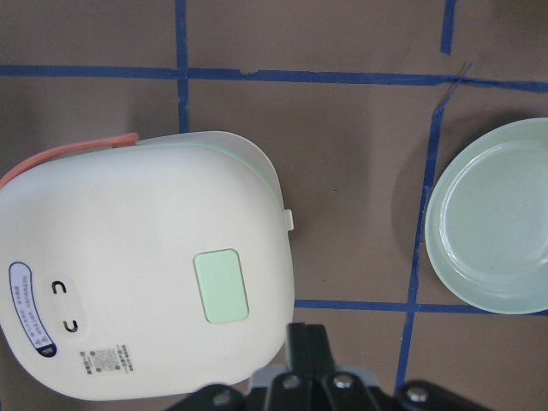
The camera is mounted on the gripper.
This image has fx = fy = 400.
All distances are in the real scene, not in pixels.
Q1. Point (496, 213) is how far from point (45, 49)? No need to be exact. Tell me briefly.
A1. approx 466 mm

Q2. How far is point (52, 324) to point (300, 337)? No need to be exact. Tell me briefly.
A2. Estimated: 170 mm.

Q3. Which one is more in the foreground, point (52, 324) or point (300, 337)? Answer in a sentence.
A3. That's point (300, 337).

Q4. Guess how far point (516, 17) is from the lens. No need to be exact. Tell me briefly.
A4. Estimated at 359 mm.

